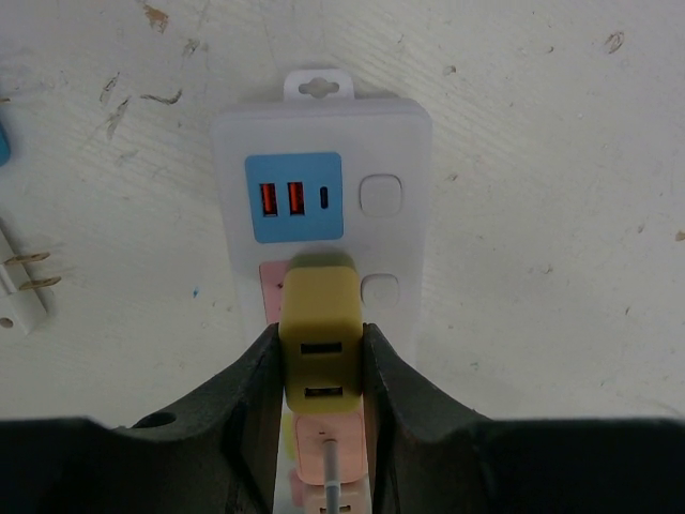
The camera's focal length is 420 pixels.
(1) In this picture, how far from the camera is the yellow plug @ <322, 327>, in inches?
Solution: 5.1 in
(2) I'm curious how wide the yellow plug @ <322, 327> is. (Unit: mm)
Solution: 26 mm
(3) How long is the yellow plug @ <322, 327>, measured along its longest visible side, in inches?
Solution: 2.2 in
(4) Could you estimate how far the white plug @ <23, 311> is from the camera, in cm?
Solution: 19.0 cm
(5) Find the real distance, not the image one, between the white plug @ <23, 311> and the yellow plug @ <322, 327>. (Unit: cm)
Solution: 15.5 cm
